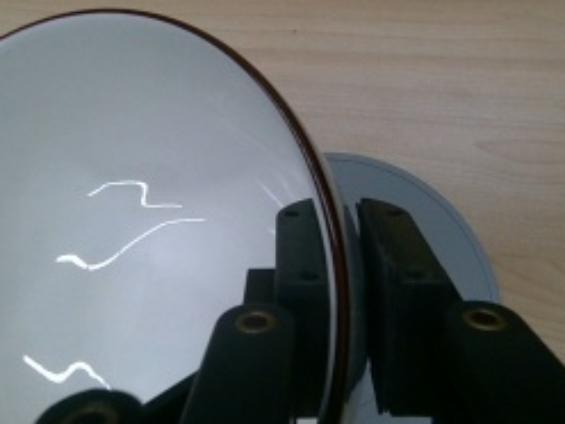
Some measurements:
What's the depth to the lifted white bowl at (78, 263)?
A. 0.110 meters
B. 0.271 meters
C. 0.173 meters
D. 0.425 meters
C. 0.173 meters
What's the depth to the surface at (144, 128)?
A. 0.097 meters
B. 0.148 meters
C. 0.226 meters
B. 0.148 meters
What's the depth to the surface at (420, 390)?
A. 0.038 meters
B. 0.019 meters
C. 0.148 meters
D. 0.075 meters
D. 0.075 meters
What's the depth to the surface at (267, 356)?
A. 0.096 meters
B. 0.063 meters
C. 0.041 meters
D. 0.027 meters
B. 0.063 meters
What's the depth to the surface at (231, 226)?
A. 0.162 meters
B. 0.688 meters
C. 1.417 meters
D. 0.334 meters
A. 0.162 meters
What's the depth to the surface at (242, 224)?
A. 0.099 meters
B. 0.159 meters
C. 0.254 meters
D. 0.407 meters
B. 0.159 meters
